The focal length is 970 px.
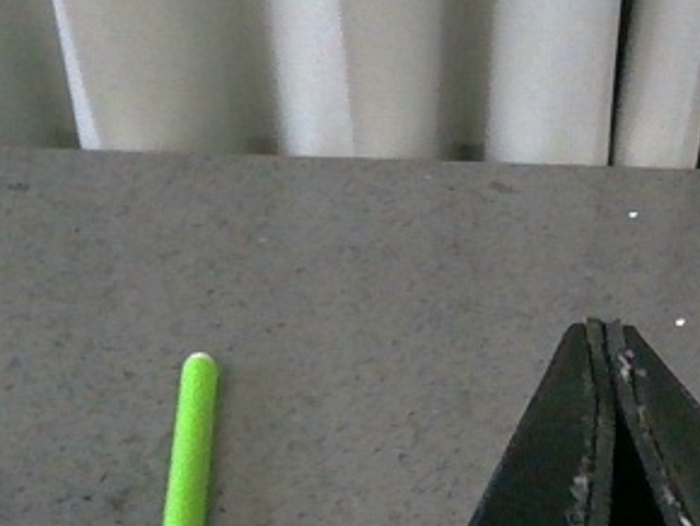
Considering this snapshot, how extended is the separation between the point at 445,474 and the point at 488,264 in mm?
143

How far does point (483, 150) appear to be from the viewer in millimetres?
631

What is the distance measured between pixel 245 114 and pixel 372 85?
0.10 meters

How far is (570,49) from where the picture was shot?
0.54 meters

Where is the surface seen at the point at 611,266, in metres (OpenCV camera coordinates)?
(0.143, 0.002, 0.516)

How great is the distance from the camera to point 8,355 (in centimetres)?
48.5

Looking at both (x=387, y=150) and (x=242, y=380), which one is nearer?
(x=242, y=380)

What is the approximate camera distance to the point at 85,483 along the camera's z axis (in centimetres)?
42.3

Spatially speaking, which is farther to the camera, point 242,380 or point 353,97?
point 353,97

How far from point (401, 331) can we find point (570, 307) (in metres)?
0.09

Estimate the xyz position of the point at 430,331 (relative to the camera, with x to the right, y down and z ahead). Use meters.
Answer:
(0.041, 0.033, 0.483)

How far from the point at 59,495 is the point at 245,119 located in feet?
0.96

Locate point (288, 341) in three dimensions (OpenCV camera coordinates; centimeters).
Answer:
(-2.8, 3.7, 48.2)

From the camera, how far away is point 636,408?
8.2 centimetres

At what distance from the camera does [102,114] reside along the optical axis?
0.60 meters

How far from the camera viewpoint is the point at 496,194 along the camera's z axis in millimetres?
573

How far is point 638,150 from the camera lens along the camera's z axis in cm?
58.4

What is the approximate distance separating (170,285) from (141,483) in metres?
0.13

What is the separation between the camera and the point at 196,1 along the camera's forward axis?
1.891ft

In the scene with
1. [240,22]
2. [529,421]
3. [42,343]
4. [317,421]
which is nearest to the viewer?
[529,421]

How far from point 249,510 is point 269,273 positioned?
0.487 feet

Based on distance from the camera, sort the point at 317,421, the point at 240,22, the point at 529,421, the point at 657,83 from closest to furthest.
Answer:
the point at 529,421 → the point at 317,421 → the point at 657,83 → the point at 240,22

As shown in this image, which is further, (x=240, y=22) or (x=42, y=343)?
(x=240, y=22)
